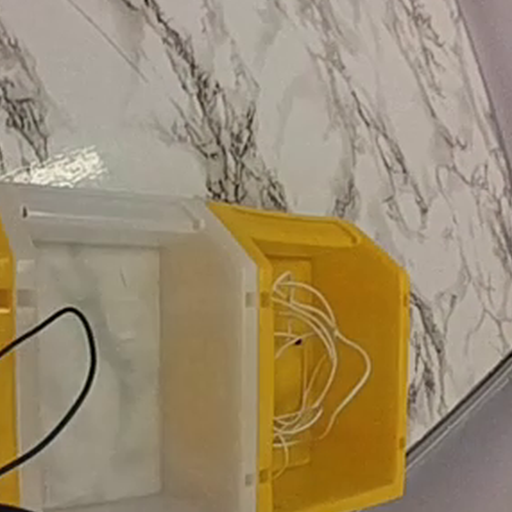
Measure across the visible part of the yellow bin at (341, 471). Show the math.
Physical span ~ 17.7 cm
Opposite edges: (305, 217), (347, 511)
Apparent span = sqrt((347 - 305)**2 + (511 - 217)**2) = 297 px
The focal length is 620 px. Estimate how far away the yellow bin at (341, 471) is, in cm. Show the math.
Depth = focal length * physical span / apparent span = 620 * 17.7 / 297 = 36.9 cm
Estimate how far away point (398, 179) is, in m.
0.477
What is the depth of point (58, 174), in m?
0.326
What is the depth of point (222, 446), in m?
0.302
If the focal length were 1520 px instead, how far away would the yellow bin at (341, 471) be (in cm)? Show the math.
Depth = focal length * physical span / apparent span = 1520 * 17.7 / 297 = 90.6 cm
